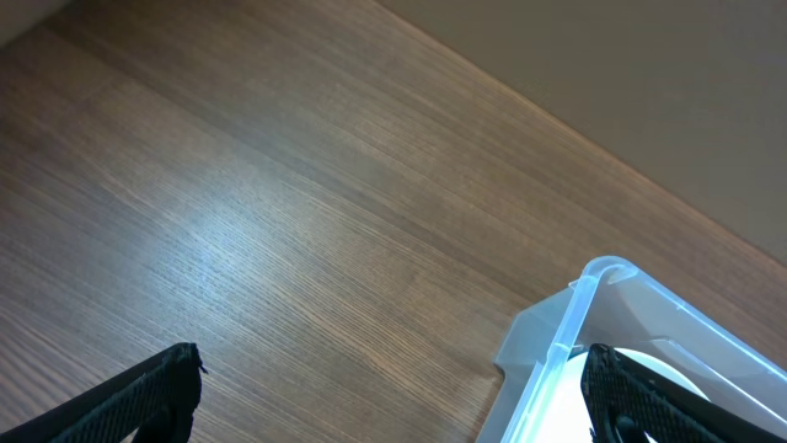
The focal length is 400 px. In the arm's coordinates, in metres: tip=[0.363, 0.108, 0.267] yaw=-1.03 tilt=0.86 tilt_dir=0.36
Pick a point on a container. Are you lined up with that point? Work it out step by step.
Container: at (616, 309)
Going straight down, the gripper lands at: (328, 376)
Gap right in the picture: about 0.229 m
Gap up in the picture: about 0.053 m
Picture right, in the arm's axes = (cos(yaw), sin(yaw)) = (cos(-1.03), sin(-1.03)) = (0.515, -0.857)
Picture up, in the arm's axes = (-sin(yaw), cos(yaw)) = (0.857, 0.515)
Move = gap right * picture right + gap up * picture up = 0.229 * (0.515, -0.857) + 0.053 * (0.857, 0.515) = (0.163, -0.169) m
Target = tip + move = (0.363, 0.108) + (0.163, -0.169) = (0.526, -0.061) m
Distance to move = sqrt(0.163^2 + (-0.169)^2) = 0.235 m
Lined up (within 0.02 m)? 0.235 >= 0.02, so no
